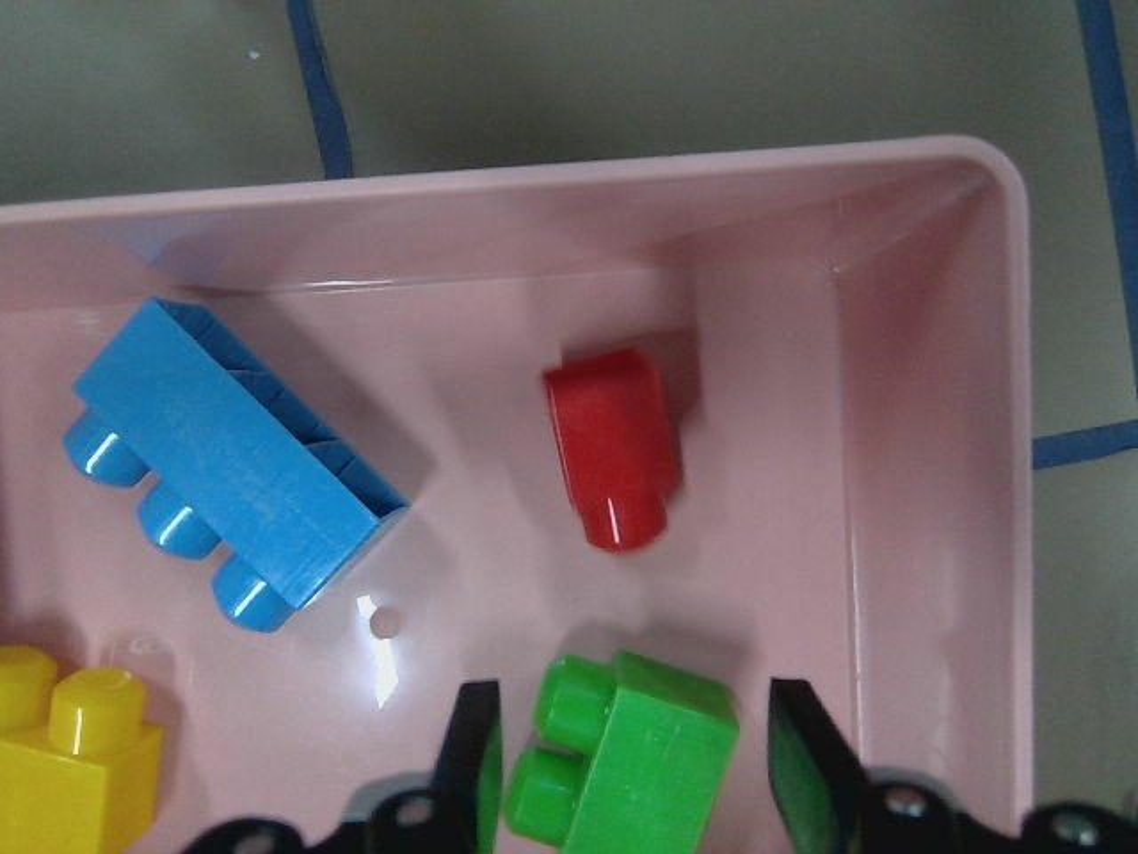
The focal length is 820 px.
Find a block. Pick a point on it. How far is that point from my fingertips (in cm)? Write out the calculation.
Where the fingertips would meet: pixel (635, 730), depth ~ 16.0 cm
Block: pixel (646, 730), depth ~ 24.1 cm
Forward = object depth - fingertip depth = 24.1 - 16.0 = 8.1 cm
Right of the fingertips ~ 0.9 cm
Down from the fingertips ~ 3.1 cm
Straight-line distance = sqrt(forward**2 + right**2 + down**2) = sqrt(8.1**2 + 0.9**2 + 3.1**2) = 8.7 cm
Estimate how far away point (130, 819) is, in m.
0.272
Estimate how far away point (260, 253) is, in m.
0.219
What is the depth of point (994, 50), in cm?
25.8
